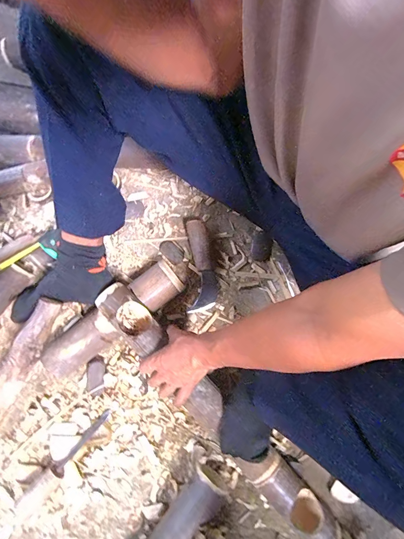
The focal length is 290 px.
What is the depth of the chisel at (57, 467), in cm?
54.4
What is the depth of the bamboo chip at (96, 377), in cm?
59.2
